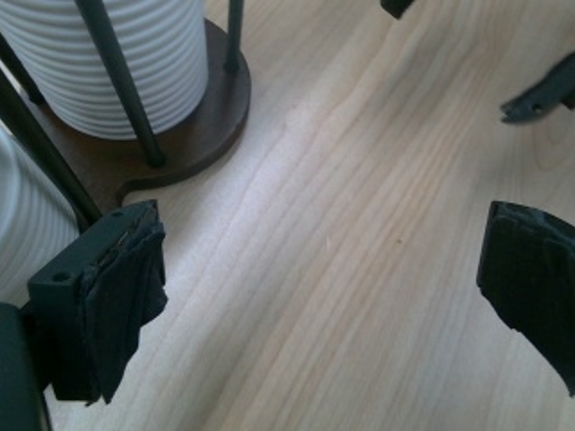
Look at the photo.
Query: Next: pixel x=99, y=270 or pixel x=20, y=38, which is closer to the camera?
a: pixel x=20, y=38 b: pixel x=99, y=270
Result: b
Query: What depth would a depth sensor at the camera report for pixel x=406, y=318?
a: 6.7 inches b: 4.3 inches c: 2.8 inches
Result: a
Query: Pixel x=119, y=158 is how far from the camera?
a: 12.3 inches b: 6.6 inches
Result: b
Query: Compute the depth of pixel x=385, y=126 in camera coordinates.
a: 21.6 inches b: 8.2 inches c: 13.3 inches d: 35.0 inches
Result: b
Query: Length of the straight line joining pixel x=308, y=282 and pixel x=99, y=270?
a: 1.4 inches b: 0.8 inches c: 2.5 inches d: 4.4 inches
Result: d
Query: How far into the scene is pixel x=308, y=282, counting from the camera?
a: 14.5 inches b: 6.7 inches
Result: b
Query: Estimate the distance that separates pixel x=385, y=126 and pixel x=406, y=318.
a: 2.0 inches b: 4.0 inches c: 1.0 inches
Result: b
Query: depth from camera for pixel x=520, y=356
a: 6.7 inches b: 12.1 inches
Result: a
